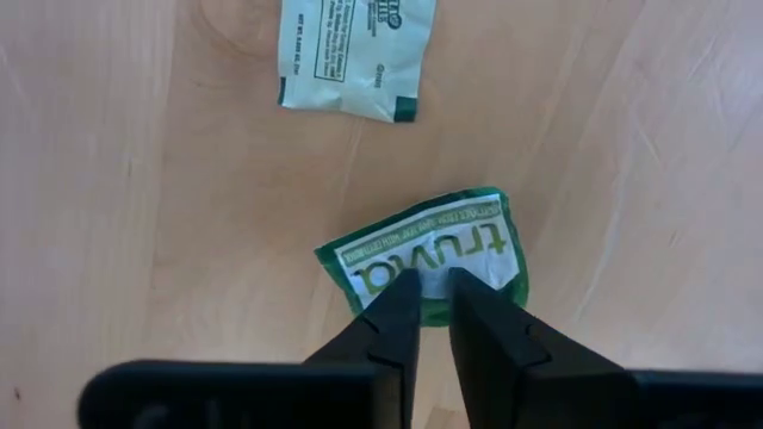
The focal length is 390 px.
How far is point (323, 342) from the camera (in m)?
0.117
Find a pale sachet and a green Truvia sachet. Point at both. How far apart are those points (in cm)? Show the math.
Pale sachet: at (352, 54), depth ≈ 9.0 cm
Green Truvia sachet: at (430, 249), depth ≈ 10.2 cm
Offset in the image plane ≈ 5.1 cm
Depth offset = 10.2 - 9.0 = 1.2 cm
Total distance = √(offset in the image plane² + depth offset²) = √(5.1² + 1.2²) = 5.2 cm
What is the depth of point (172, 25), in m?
0.088
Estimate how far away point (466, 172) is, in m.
0.101
